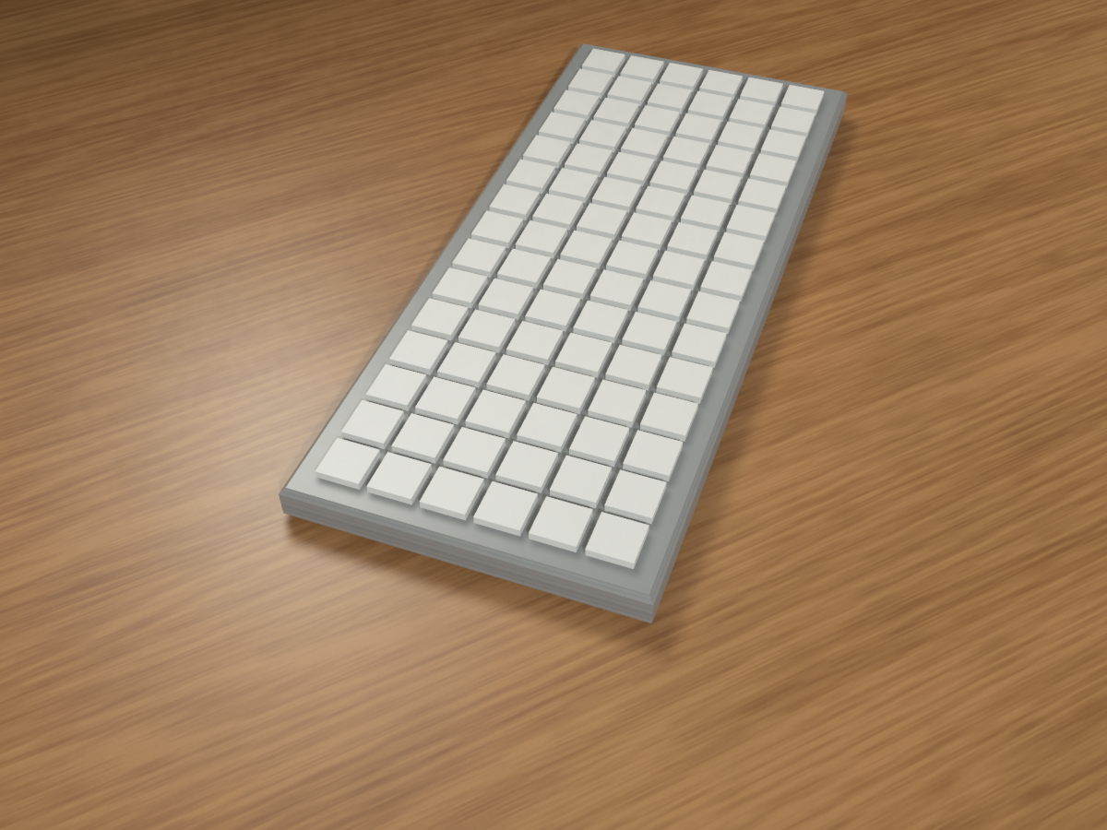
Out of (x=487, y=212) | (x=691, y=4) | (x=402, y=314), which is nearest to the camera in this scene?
(x=402, y=314)

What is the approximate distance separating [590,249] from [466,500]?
0.134 m

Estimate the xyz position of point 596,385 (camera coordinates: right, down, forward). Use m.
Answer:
(0.015, -0.011, 0.447)

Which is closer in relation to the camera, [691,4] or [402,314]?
[402,314]

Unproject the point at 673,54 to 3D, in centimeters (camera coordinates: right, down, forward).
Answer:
(6.0, -17.9, 62.4)

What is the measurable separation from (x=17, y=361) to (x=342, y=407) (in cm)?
13.7

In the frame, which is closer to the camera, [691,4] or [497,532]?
[497,532]

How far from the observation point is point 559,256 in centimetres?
49.6

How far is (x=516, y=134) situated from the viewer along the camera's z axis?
579 millimetres

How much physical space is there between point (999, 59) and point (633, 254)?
254 millimetres

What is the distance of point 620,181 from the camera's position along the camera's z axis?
52.5cm

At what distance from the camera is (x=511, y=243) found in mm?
502

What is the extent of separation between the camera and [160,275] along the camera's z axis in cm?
51.2

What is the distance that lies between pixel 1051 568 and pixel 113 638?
11.81 inches

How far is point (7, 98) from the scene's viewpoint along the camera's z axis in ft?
1.980

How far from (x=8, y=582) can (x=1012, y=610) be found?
322 mm

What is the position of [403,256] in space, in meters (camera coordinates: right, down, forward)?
(-0.062, -0.065, 0.519)

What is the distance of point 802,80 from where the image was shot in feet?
1.991

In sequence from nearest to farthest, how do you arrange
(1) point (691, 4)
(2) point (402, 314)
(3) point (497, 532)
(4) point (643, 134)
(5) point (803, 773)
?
(5) point (803, 773) < (3) point (497, 532) < (2) point (402, 314) < (4) point (643, 134) < (1) point (691, 4)

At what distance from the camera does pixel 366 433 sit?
1.403 ft

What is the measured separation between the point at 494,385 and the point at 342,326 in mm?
81

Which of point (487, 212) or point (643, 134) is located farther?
point (643, 134)

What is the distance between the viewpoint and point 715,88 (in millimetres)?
572
